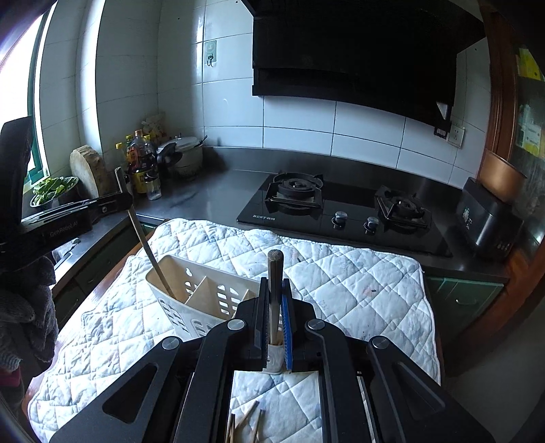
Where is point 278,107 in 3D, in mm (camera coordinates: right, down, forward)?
(29, -561, 826)

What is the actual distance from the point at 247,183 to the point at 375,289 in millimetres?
676

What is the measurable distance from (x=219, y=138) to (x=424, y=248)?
1.02m

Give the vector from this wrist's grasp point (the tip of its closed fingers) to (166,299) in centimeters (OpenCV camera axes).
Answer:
(-12.5, 4.2, 8.8)

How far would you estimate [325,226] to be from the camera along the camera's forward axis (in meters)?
0.63

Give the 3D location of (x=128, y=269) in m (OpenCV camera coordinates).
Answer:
(-0.346, 0.089, 0.417)

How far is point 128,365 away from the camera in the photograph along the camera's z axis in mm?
237

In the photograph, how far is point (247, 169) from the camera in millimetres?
1004

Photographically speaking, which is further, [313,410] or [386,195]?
[386,195]

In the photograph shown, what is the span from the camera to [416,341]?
0.28 meters

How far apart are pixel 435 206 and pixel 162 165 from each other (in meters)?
1.30

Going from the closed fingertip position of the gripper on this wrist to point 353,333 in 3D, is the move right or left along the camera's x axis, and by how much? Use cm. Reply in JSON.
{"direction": "right", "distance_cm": 14.2}

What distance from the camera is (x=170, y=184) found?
879mm

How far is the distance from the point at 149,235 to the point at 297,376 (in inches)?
20.91

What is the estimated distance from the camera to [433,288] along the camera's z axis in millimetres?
506

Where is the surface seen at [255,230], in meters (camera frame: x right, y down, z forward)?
(-0.041, -0.005, 0.555)

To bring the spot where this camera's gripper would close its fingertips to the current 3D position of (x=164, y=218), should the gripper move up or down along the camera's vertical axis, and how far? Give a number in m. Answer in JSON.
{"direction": "up", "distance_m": 0.083}

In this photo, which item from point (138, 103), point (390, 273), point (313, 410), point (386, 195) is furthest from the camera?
point (138, 103)

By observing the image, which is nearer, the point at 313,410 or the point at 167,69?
the point at 313,410

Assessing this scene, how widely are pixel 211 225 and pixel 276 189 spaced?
11.24 inches

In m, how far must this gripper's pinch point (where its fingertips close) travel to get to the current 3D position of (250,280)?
0.11

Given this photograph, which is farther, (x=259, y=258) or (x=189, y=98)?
(x=189, y=98)

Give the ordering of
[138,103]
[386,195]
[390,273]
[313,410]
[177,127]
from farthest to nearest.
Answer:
[177,127] → [138,103] → [386,195] → [390,273] → [313,410]

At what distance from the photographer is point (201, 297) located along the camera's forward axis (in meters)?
0.26

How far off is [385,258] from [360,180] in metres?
0.53

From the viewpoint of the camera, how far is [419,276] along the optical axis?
1.363 ft

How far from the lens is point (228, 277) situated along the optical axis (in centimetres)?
24.7
